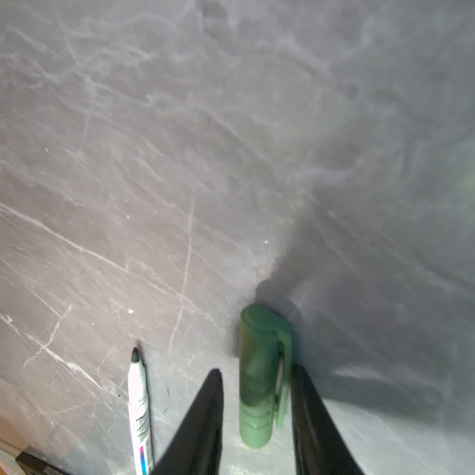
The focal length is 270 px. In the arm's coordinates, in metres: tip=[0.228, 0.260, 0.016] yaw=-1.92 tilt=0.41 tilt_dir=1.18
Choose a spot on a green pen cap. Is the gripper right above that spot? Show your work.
Green pen cap: pixel (259, 370)
Where the gripper would land: (258, 383)
Offset right in the picture ~ 0.002 m
Offset up in the picture ~ 0.009 m
Picture right, in the arm's axes = (cos(yaw), sin(yaw)) = (cos(-1.92), sin(-1.92)) = (-0.342, -0.940)
Picture up, in the arm's axes = (-sin(yaw), cos(yaw)) = (0.940, -0.342)
Move = offset right * picture right + offset up * picture up = 0.002 * (-0.342, -0.940) + 0.009 * (0.940, -0.342) = (0.008, -0.005) m
Goal = tip + move = (0.228, 0.260) + (0.008, -0.005) = (0.236, 0.255) m
Distance to move = sqrt(0.008**2 + (-0.005)**2) = 0.009 m
Lined up (within 0.02 m)? 0.009 < 0.02, so yes
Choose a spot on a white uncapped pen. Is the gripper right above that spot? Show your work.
White uncapped pen: pixel (139, 411)
Where the gripper would land: (258, 383)
Offset right in the picture ~ -0.069 m
Offset up in the picture ~ -0.057 m
Picture right, in the arm's axes = (cos(yaw), sin(yaw)) = (cos(-1.92), sin(-1.92)) = (-0.342, -0.940)
Picture up, in the arm's axes = (-sin(yaw), cos(yaw)) = (0.940, -0.342)
Move = offset right * picture right + offset up * picture up = -0.069 * (-0.342, -0.940) + (-0.057) * (0.940, -0.342) = (-0.030, 0.084) m
Goal = tip + move = (0.228, 0.260) + (-0.030, 0.084) = (0.198, 0.344) m
Distance to move = sqrt((-0.030)**2 + 0.084**2) = 0.089 m
Lined up (within 0.02 m)? 0.089 >= 0.02, so no
